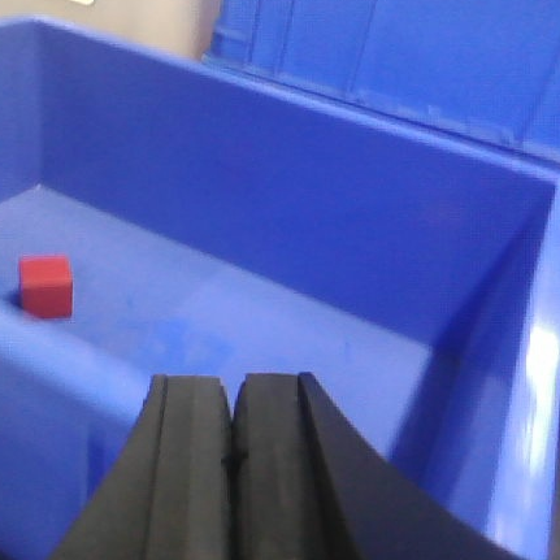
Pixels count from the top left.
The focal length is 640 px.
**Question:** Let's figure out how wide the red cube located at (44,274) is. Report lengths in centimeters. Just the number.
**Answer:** 3.6

